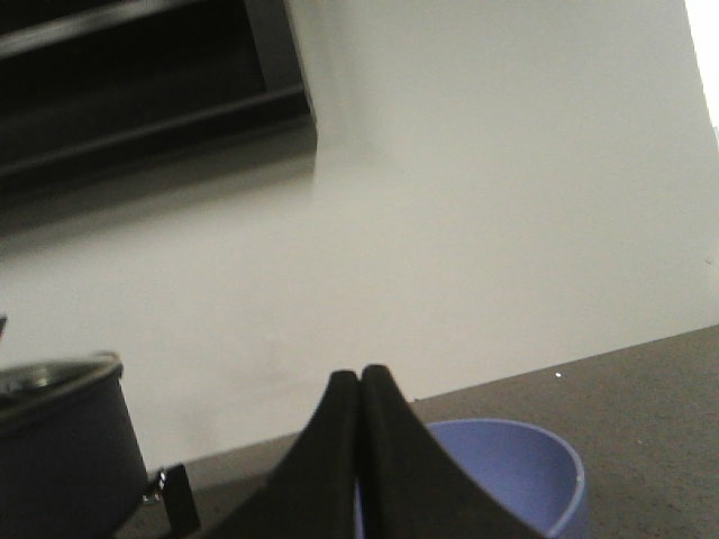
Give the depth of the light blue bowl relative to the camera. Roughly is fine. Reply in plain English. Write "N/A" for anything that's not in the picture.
The depth is 30 cm.
